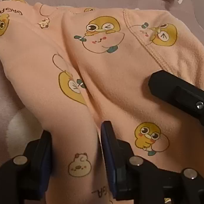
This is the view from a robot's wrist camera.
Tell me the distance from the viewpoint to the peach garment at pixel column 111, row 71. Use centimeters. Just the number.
14.1
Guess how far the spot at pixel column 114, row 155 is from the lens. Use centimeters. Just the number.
8.7
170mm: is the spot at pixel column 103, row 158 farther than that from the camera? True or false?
false
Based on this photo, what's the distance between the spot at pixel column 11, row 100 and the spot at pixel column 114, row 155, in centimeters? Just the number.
11.7
